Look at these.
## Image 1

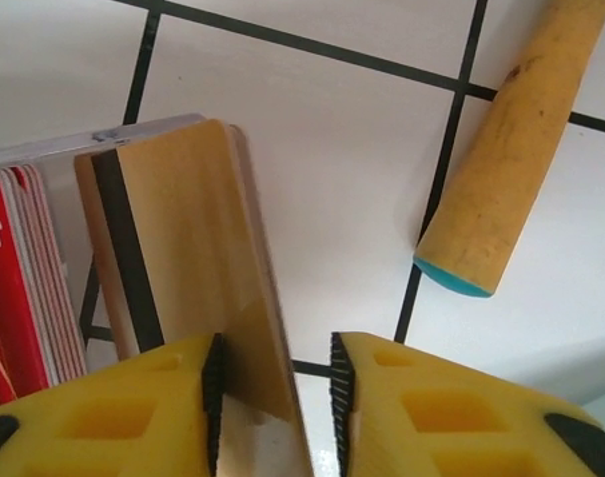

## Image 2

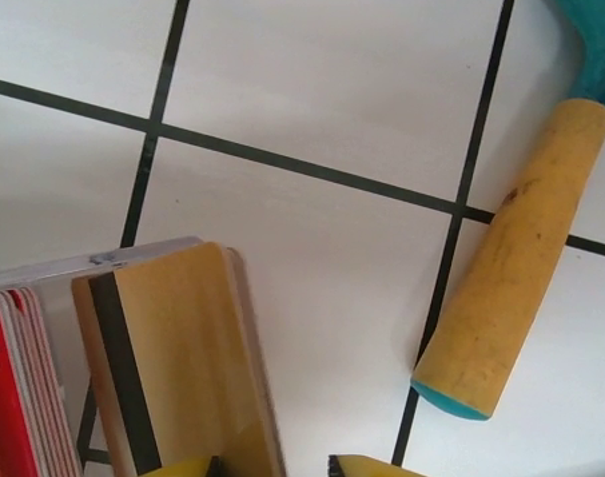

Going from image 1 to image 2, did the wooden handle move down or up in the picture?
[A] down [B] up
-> A
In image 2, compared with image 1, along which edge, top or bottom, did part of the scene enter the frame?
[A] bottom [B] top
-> B
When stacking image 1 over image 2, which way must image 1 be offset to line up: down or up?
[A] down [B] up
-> A
